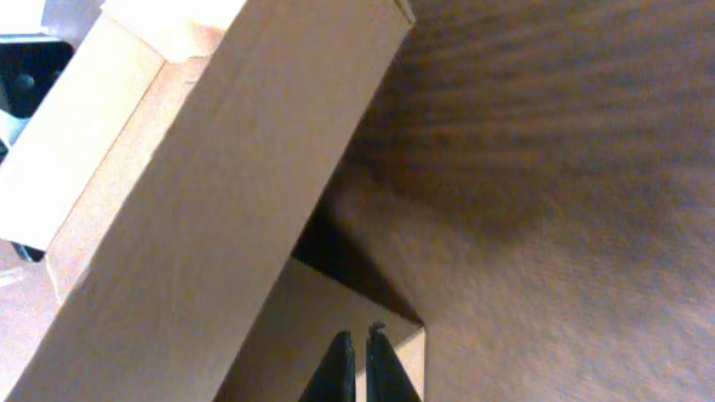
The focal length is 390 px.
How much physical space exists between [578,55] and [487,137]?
0.029 m

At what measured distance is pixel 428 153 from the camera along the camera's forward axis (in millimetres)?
126

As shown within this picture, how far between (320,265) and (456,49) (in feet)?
0.399

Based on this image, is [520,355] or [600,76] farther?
[520,355]

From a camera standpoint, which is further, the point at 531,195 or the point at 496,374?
the point at 496,374

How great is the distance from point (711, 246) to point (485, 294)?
2.31 inches

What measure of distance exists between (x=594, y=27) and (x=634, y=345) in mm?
74

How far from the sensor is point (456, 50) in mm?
109

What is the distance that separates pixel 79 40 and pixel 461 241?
1.900 ft

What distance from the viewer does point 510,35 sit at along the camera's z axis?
9.7cm

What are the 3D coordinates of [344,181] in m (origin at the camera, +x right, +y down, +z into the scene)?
(-0.005, -0.008, 0.162)

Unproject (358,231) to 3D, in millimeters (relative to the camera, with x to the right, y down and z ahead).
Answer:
(0, 13, 164)

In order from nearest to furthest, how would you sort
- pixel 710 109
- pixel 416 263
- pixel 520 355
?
pixel 710 109 < pixel 520 355 < pixel 416 263

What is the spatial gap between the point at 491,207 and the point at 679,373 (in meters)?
0.057

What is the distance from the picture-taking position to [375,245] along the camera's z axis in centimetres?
15.8

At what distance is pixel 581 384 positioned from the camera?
0.346 feet

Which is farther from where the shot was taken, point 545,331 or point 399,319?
point 399,319

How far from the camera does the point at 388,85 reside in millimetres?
131

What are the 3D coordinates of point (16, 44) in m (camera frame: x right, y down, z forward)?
(-0.192, -0.088, 0.223)

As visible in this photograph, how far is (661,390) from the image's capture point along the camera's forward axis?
0.297 feet

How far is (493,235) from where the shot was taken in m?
0.115

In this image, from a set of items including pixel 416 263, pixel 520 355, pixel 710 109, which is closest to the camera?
pixel 710 109

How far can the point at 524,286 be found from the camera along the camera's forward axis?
111 mm
